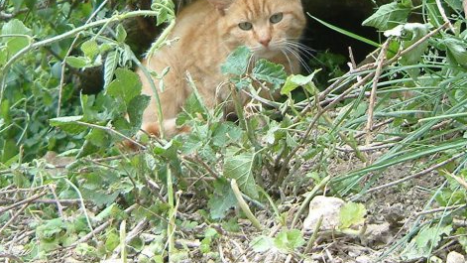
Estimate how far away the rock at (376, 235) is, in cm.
194.7
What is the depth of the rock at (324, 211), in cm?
199.4
